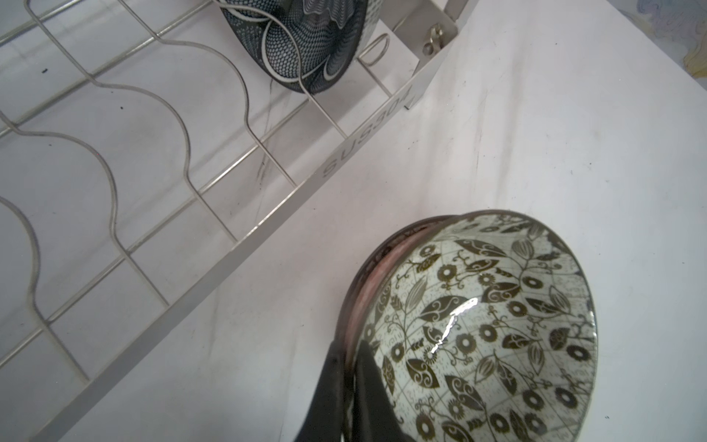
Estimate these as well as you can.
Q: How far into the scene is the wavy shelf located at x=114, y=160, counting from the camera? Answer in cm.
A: 15.6
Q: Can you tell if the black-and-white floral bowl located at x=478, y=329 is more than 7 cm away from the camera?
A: yes
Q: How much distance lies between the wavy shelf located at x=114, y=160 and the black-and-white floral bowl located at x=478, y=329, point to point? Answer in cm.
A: 23.9
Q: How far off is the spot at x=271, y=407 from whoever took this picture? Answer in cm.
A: 14.8
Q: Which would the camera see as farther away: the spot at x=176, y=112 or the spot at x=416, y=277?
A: spot at x=176, y=112
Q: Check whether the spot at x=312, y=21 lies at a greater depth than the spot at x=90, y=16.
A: no
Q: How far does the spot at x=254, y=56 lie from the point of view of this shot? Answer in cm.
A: 15.3
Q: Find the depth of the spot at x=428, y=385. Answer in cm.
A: 13.3
